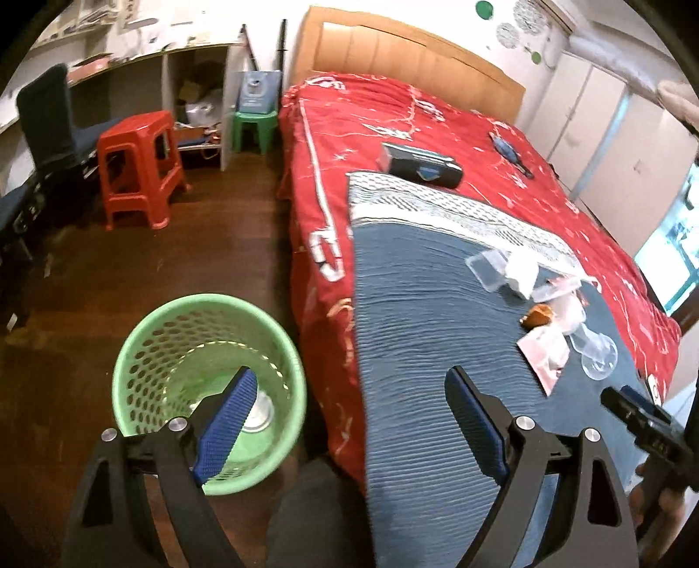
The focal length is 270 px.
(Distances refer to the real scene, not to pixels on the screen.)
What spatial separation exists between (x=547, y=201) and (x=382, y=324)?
109.5cm

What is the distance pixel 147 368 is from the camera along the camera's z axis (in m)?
0.319

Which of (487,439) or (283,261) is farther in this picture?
(283,261)

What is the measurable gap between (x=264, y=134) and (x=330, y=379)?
1619mm

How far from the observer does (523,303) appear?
34.6 centimetres

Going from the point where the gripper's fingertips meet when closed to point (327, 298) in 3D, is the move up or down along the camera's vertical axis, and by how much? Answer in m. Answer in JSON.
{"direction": "up", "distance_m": 0.033}

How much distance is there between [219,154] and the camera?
1.262 metres

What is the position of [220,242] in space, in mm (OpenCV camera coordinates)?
(-512, -219, 978)

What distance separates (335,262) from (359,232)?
2.34 inches

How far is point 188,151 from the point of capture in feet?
3.970

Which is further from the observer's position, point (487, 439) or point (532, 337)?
point (532, 337)

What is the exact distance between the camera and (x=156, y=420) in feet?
1.029

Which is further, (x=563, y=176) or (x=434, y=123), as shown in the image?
(x=563, y=176)

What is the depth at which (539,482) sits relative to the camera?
42mm

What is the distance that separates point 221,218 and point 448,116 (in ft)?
4.491

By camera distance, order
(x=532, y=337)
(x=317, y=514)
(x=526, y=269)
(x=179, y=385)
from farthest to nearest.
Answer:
(x=179, y=385) → (x=526, y=269) → (x=532, y=337) → (x=317, y=514)

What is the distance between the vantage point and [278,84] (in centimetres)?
121.7

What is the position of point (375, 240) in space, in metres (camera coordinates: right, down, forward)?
(0.036, -0.074, 0.352)

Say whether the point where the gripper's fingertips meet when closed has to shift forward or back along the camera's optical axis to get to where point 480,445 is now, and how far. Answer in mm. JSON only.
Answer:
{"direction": "back", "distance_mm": 58}

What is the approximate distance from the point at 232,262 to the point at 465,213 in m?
0.805

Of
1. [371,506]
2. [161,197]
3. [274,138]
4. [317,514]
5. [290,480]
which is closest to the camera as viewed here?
[371,506]

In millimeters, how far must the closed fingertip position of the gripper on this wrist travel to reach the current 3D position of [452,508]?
149

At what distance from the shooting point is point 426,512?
0.476 ft

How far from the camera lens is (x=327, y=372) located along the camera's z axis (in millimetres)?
368

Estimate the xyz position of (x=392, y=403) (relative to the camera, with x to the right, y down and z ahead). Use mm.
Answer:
(38, 93, 222)

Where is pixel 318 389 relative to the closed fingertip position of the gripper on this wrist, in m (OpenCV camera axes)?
(-0.052, 0.124, 0.313)

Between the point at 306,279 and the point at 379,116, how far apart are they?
0.808 meters
